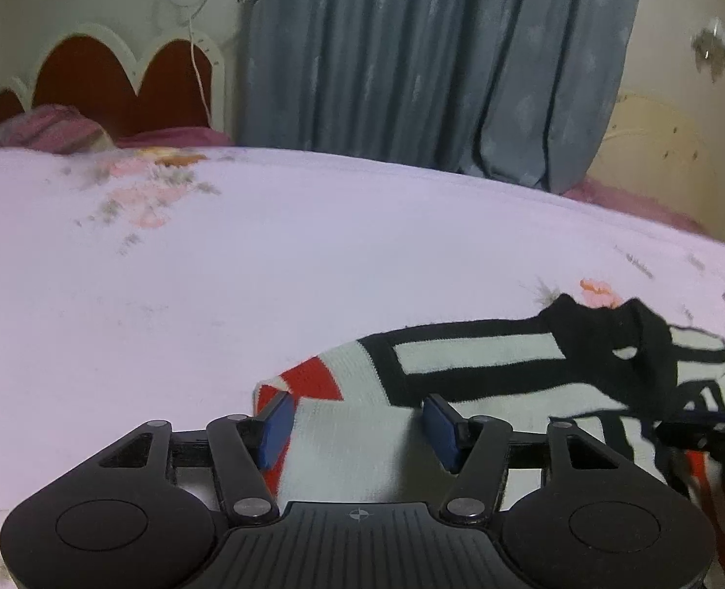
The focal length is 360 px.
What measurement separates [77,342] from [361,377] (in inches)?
6.11

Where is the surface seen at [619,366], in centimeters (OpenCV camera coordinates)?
(17.1, 4.6, 19.7)

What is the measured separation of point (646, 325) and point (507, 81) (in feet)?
4.201

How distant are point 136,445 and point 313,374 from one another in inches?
3.59

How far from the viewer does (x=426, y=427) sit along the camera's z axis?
0.131m

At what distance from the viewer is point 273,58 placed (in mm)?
1110

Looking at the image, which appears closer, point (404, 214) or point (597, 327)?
point (597, 327)

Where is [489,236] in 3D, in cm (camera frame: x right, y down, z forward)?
(10.9, -5.0, 30.2)

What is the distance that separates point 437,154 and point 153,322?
4.680 feet

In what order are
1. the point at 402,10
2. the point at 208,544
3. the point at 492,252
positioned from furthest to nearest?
the point at 402,10, the point at 492,252, the point at 208,544

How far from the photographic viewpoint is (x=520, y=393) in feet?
0.562

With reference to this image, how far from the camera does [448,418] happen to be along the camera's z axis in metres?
0.111

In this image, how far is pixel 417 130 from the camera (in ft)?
4.344

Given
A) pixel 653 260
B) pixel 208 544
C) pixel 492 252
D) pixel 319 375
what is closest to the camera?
pixel 208 544

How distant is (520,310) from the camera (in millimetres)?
229

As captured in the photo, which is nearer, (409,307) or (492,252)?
(409,307)

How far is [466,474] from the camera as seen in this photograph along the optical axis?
0.234ft

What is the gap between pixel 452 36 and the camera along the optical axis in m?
1.099

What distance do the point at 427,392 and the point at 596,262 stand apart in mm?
261

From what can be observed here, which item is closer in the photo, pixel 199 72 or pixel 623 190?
pixel 199 72

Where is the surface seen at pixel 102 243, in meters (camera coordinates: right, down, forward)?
(-0.189, -0.040, 0.217)

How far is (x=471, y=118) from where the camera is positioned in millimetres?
1272

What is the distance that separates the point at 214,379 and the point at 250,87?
1.341 m
